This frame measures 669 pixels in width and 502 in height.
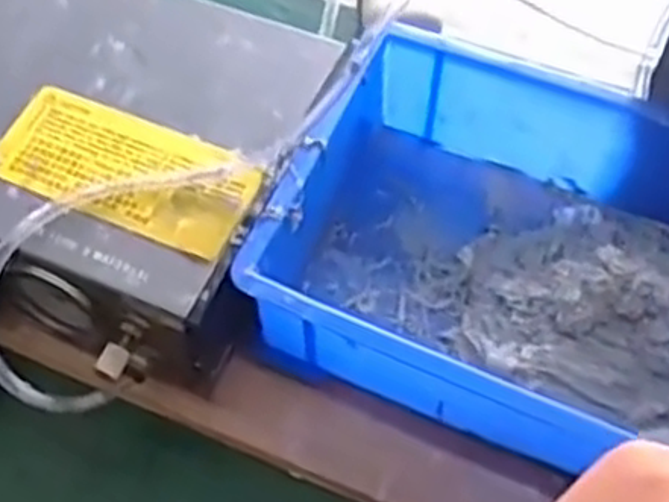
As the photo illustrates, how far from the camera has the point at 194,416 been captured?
403mm

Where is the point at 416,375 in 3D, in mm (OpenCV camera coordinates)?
(31, 47, 393)

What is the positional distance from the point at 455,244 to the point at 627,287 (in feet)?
0.26

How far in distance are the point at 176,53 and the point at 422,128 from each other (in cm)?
11.9

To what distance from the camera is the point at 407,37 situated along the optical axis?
16.85 inches

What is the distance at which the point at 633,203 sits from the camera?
0.46 m

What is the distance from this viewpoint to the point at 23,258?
373mm

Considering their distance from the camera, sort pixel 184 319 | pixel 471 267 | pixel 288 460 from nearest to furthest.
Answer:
1. pixel 184 319
2. pixel 288 460
3. pixel 471 267

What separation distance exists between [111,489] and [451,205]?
194mm

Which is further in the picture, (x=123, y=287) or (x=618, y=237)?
(x=618, y=237)

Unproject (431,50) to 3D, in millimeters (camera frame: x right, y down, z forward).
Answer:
(41, -84, 432)

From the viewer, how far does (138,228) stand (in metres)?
0.38

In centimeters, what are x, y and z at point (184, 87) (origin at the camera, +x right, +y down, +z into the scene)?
(-6.2, -6.8, 41.8)

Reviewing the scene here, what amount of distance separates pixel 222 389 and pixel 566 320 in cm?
13.7

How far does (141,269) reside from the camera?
37.1 centimetres

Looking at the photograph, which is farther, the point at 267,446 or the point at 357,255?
the point at 357,255

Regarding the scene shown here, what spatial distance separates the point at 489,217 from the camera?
454 mm

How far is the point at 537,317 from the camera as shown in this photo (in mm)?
412

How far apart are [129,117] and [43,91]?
37 mm

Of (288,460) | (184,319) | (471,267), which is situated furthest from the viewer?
(471,267)

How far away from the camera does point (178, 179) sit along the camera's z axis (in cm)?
39.0

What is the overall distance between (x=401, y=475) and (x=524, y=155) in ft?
0.50
